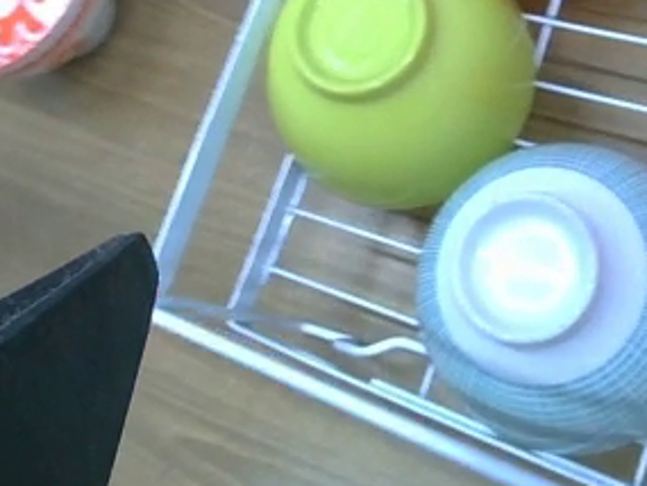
| Euclidean the spot at 448,187–the pale blue bowl near 552,294 (cm) | 8.1 |
| the spot at 132,135 range from camera (cm) | 49.9 |
